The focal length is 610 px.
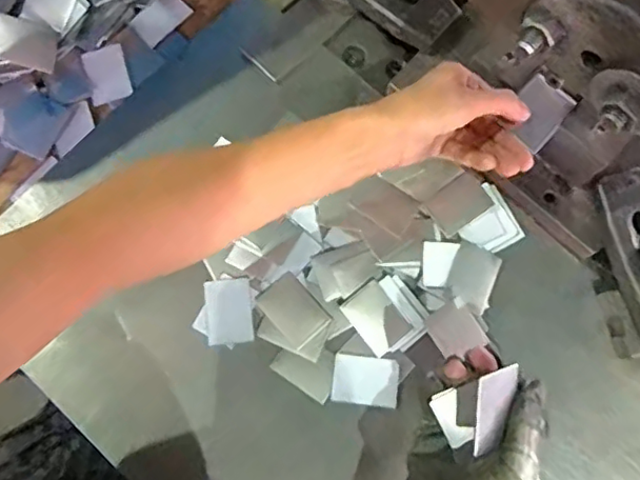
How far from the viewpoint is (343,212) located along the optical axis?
0.472 metres

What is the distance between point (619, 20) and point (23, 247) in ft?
0.952

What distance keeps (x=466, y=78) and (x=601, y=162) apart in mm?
113

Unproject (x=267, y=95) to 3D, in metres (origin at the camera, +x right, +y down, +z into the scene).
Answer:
(-0.044, -0.121, 0.513)

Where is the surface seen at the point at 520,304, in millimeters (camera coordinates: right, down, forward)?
(156, 50, 479)

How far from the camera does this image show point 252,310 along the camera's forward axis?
1.510 ft

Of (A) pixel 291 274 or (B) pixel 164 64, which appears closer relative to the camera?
(A) pixel 291 274

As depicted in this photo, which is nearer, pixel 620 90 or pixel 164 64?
pixel 620 90

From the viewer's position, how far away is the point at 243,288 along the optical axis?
0.463 m

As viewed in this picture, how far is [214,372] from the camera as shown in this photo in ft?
1.492

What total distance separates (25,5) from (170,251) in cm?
28.8

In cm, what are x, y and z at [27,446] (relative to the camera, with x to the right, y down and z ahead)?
(-25.1, 17.8, 52.6)

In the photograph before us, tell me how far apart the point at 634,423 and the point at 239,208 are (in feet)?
1.122

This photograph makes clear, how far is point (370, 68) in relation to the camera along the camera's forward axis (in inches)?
20.58

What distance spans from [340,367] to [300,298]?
5.9 centimetres

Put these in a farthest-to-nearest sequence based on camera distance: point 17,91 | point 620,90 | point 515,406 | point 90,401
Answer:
point 17,91
point 90,401
point 515,406
point 620,90

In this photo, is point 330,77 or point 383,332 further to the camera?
point 330,77

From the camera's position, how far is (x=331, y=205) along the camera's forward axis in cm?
47.3

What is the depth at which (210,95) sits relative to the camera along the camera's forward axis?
0.514 metres

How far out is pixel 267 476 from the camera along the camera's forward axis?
44.1cm

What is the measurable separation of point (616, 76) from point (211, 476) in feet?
1.180

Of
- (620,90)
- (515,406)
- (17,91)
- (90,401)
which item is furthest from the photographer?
(17,91)

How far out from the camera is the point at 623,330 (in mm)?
457
